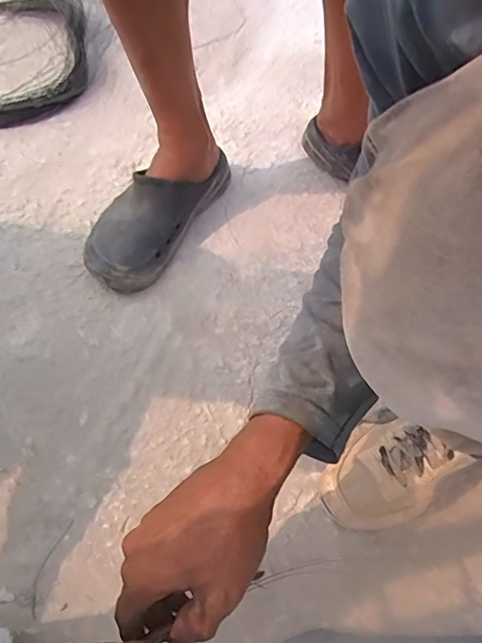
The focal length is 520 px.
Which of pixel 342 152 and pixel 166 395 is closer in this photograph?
pixel 166 395

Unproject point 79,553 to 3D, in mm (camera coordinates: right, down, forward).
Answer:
(-152, 219, 467)

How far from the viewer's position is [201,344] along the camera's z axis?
62.1cm

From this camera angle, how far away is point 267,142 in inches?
34.86

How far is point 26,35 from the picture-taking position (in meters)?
1.106

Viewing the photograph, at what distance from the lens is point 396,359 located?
163 millimetres

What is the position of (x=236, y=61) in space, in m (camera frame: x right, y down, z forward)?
(-0.008, -0.490, 1.059)

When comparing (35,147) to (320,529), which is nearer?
(320,529)

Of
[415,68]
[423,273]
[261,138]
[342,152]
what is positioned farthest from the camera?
[261,138]

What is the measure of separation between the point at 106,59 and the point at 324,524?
934mm

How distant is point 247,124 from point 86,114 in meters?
0.286

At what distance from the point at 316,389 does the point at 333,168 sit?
1.779 feet

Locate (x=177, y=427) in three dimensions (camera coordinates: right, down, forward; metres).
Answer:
(-0.068, 0.117, 0.552)

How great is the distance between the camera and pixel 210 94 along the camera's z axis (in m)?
0.967

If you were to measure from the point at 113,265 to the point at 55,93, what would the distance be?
1.579 ft

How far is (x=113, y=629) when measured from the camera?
420 millimetres

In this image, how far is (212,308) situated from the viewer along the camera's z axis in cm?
65.9

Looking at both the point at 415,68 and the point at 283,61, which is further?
the point at 283,61

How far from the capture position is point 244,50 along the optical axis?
1090 mm

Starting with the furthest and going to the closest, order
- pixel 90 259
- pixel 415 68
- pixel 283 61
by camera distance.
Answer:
1. pixel 283 61
2. pixel 90 259
3. pixel 415 68

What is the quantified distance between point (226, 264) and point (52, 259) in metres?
0.237

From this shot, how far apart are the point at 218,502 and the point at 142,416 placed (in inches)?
10.86

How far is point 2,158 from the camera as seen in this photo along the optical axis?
877mm
